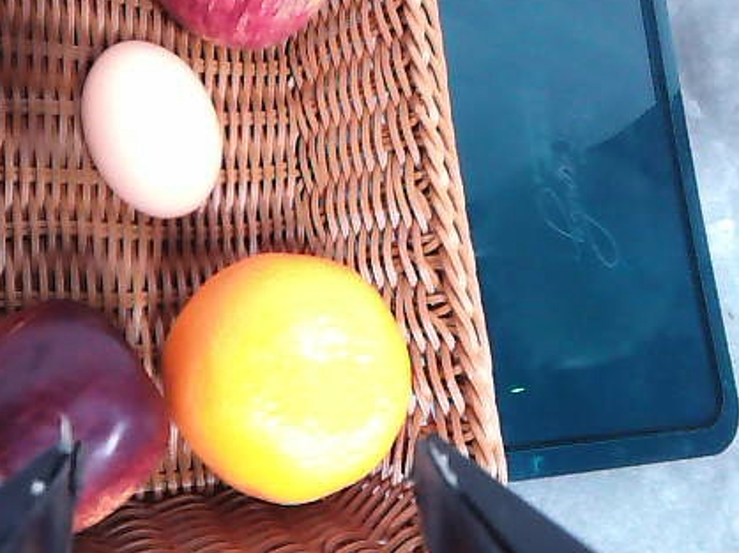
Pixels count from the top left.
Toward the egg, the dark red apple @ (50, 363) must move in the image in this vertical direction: up.
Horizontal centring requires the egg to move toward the right.
